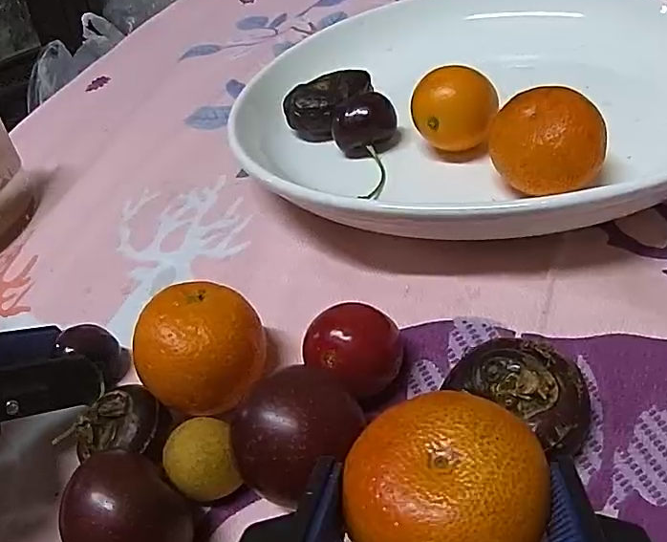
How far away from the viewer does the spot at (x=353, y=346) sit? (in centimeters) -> 16.8 centimetres
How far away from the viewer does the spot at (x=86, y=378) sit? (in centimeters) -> 20.6 centimetres
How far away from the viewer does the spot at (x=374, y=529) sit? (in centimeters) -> 10.2 centimetres
